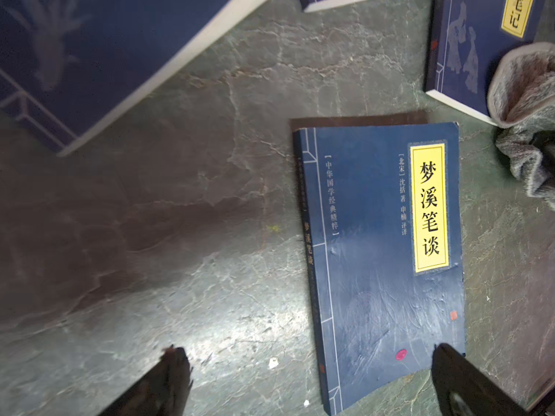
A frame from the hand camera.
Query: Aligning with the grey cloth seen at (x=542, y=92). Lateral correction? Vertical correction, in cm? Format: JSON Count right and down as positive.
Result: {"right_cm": 21.0, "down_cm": -8.3}
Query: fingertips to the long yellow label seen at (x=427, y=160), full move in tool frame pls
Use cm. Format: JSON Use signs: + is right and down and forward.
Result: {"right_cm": 9.1, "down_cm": -3.9, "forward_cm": 12.8}
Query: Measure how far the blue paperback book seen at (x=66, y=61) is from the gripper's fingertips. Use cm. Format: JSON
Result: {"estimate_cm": 14.3}
